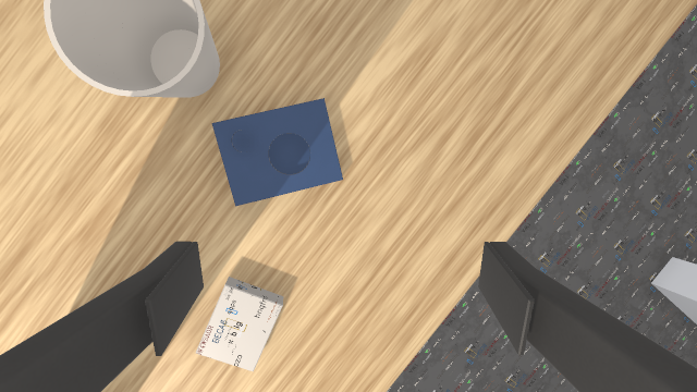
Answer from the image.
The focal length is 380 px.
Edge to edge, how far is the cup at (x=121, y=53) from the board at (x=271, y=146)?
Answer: 0.9 inches
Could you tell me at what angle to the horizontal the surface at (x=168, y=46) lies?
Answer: 0°
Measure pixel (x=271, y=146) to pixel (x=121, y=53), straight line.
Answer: 4.8 inches
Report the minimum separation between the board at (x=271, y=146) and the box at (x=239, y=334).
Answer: 2.6 inches
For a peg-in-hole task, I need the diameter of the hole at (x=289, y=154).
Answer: 1.4 inches
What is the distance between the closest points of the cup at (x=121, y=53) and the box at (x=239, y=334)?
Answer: 6.0 inches
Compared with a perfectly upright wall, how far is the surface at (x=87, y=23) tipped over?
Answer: 6°
